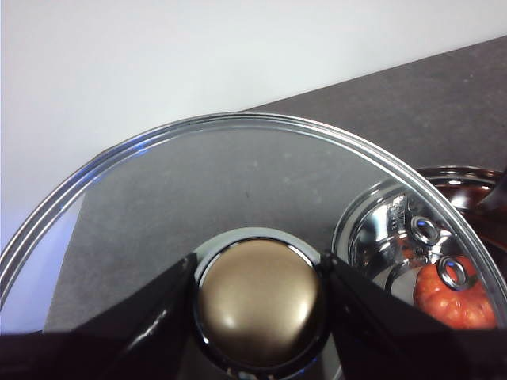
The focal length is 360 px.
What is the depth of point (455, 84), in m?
0.750
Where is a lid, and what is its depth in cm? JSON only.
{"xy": [198, 178], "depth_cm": 65.6}
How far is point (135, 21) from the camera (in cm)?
66.6
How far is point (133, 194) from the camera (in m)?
0.673
